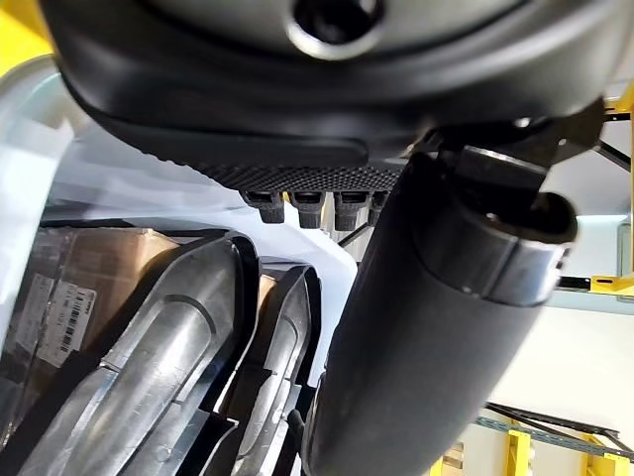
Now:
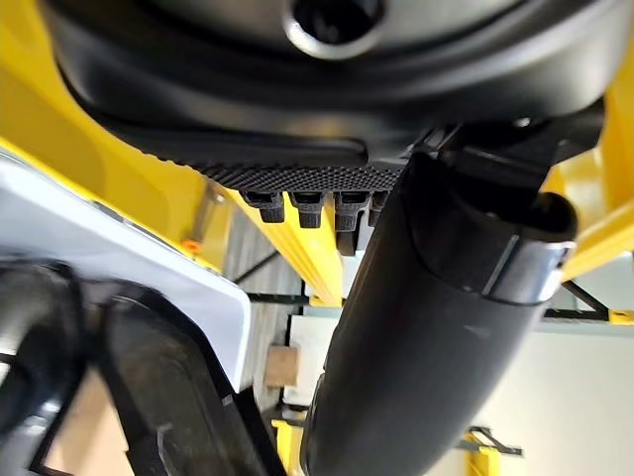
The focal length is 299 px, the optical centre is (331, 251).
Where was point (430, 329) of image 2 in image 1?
on the gripper
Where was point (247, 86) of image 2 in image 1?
on the gripper
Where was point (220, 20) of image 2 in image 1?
on the gripper
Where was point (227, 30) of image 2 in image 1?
on the gripper
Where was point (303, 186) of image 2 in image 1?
on the gripper
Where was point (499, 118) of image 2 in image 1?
on the gripper
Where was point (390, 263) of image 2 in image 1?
on the gripper
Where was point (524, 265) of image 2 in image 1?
on the gripper
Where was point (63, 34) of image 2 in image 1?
on the gripper
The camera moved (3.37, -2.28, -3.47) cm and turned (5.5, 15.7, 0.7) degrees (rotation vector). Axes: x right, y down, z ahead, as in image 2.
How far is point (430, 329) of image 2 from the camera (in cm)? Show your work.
Match in image 1: it moves with the camera, so can't triangulate
Estimated depth ≈ 6.2 cm
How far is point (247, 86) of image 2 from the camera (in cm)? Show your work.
Match in image 1: it moves with the camera, so can't triangulate
Estimated depth ≈ 4.5 cm
